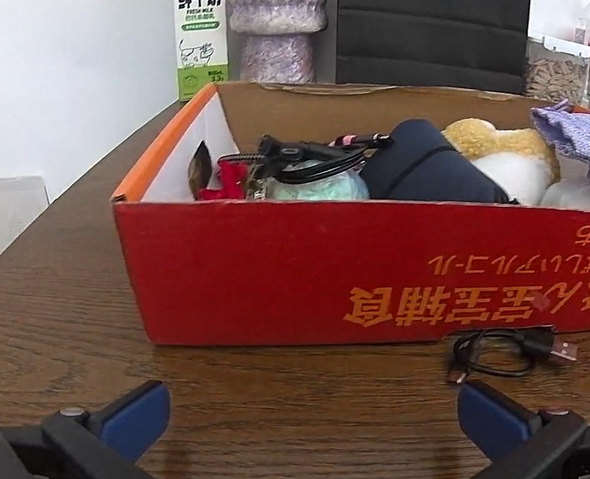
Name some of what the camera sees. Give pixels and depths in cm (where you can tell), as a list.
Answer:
- plush toy [499,151]: 27.1 cm
- milk carton [199,19]: 56.0 cm
- dark navy pouch [433,170]: 21.5 cm
- black USB cable [507,351]

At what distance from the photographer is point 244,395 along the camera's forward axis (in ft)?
0.561

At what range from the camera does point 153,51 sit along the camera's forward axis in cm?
67.7

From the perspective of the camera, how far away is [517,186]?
242 mm

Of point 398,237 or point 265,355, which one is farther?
point 265,355

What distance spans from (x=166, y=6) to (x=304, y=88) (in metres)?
0.438

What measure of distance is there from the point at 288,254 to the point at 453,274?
0.064 meters

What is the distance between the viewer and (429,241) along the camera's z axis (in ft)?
0.523

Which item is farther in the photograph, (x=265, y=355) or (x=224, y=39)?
(x=224, y=39)

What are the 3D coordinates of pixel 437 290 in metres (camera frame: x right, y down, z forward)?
(0.056, 0.020, 0.173)

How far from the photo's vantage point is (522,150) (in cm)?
26.3

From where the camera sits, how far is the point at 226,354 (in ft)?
0.624

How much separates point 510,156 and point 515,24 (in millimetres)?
361

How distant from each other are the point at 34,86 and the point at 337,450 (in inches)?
33.26

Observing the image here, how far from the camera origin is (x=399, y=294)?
174mm

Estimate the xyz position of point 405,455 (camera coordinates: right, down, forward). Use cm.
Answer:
(3.9, 7.6, 14.5)

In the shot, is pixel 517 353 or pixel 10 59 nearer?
pixel 517 353

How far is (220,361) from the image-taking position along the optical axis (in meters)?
0.187
